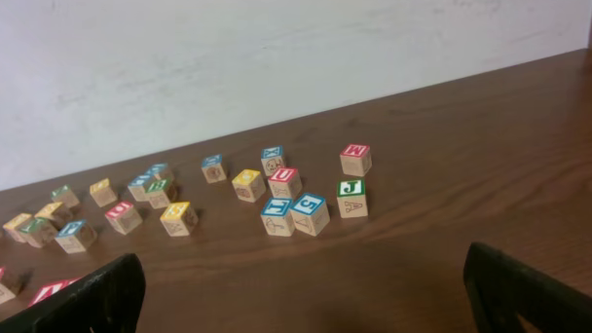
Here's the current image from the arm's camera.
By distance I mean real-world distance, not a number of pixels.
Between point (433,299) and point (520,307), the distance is 20.6cm.
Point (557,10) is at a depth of 55.1cm.
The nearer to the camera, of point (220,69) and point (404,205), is point (404,205).
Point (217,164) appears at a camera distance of 48.0cm.
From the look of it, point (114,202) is 51.3cm from the camera.
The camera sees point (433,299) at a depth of 25.2cm.
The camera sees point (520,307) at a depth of 7.0cm.
